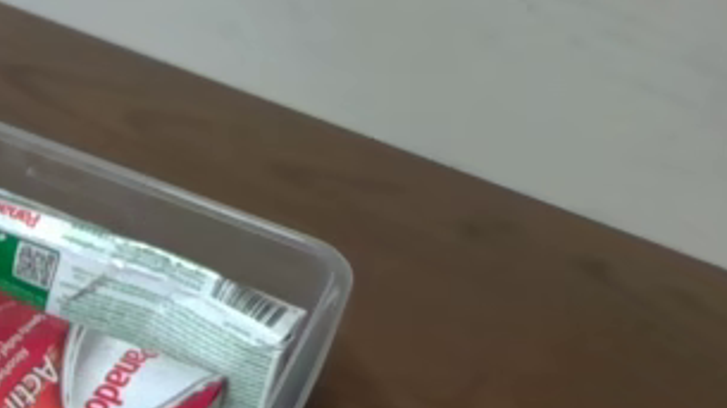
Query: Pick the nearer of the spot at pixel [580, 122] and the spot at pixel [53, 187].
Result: The spot at pixel [53, 187]
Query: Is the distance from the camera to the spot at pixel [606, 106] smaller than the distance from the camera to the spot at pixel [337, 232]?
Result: No
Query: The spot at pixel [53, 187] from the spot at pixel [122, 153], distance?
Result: 216 mm
